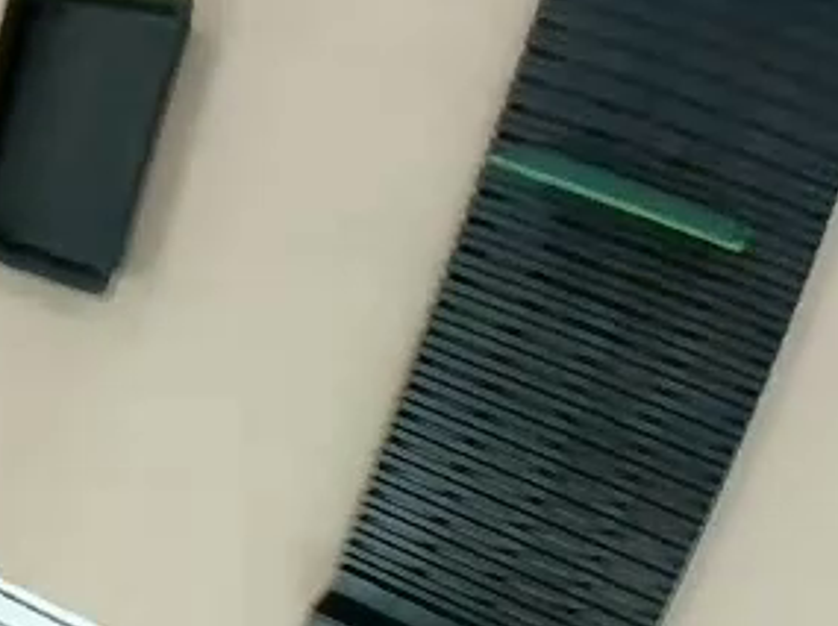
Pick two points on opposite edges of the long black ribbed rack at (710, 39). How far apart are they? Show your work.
Real span: about 17.4 cm
Edge pixels: (454, 250), (770, 361)
Span in pixels = sqrt((770 - 454)^2 + (361 - 250)^2) = 335 px
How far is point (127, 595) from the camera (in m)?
0.671
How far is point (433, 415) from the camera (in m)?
0.564
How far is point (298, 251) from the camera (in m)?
0.598
